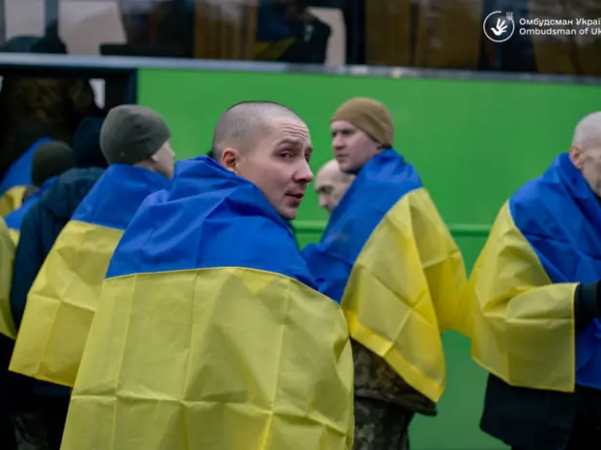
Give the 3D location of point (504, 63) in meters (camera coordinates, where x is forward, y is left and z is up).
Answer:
(12.41, -1.24, 0.99)

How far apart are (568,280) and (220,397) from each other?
3.63m

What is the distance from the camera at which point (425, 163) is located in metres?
12.3

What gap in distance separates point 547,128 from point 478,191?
0.64 m

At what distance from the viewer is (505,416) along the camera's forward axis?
8542 millimetres

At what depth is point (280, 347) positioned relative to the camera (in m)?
5.21

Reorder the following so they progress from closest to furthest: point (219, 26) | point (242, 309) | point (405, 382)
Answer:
point (242, 309)
point (405, 382)
point (219, 26)

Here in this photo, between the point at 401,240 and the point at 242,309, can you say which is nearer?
the point at 242,309

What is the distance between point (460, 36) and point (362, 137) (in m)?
2.68

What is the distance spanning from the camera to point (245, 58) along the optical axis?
1205 centimetres

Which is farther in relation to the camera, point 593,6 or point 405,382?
point 593,6

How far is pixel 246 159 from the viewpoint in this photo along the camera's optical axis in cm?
569

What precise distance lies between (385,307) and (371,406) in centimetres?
46

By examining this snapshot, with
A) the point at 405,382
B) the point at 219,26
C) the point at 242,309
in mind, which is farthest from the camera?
the point at 219,26

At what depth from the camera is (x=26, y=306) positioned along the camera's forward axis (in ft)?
30.1

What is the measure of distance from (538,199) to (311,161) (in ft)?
12.0

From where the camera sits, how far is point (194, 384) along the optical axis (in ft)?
16.9

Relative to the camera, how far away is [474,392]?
12106mm

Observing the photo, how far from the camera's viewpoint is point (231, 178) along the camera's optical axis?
5.47 m

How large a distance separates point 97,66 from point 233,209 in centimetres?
657

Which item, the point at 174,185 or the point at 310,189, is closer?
the point at 174,185

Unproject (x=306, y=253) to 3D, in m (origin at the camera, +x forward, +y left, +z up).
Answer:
(9.29, -0.03, -0.13)

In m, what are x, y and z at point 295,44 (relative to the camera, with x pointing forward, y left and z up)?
(12.11, 0.03, 1.07)
